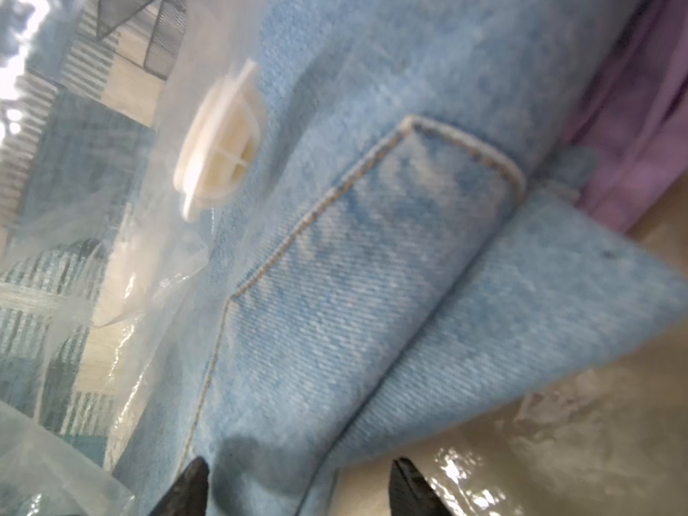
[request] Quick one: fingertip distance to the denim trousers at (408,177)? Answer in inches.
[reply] Close to 3.2 inches.
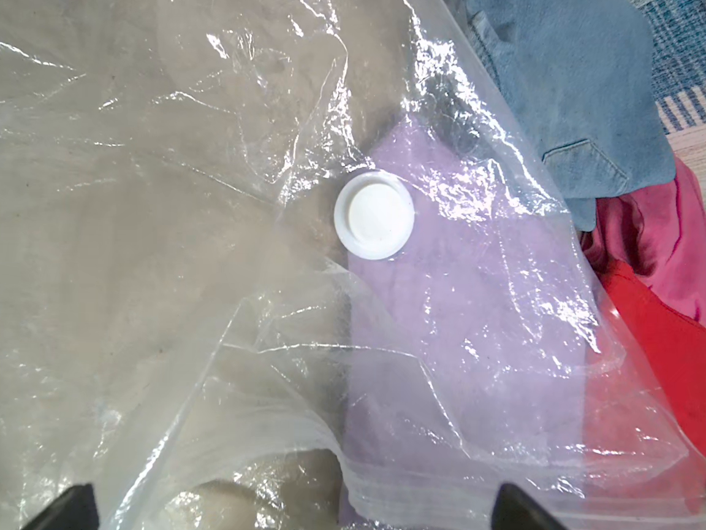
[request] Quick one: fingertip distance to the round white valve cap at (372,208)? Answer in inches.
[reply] Close to 8.5 inches.
